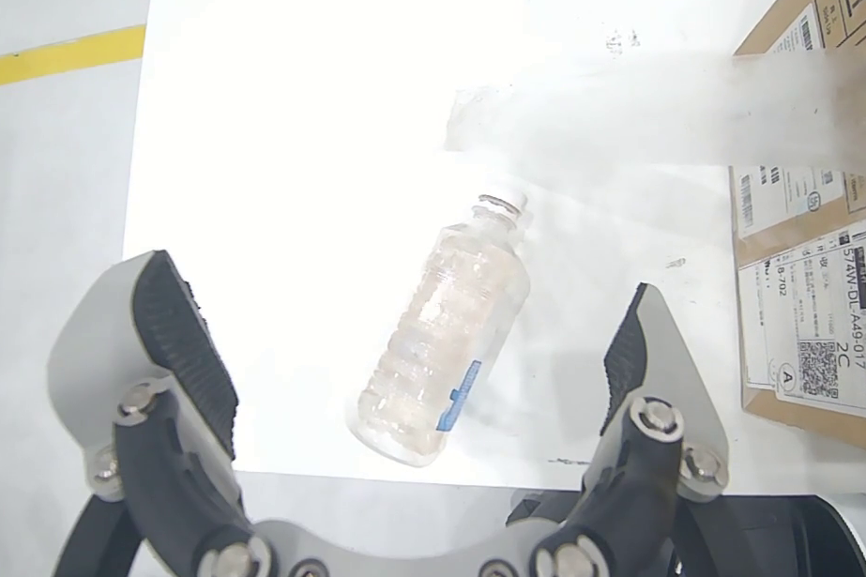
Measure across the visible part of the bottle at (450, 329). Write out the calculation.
Physical span ≈ 18.4 cm
Opposite edges: (388, 456), (520, 190)
Span in the image = √((520 − 388)² + (456 − 190)²) = 297 px
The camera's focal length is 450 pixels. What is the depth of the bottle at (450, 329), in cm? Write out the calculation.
Depth = focal length × physical span / span in the image = 450 × 18.4 / 297 = 27.9 cm
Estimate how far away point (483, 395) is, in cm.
31.1
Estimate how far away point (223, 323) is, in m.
0.353
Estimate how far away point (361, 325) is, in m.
0.333
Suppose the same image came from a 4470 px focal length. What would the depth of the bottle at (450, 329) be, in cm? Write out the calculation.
Depth = focal length × physical span / span in the image = 4470 × 18.4 / 297 = 276.9 cm
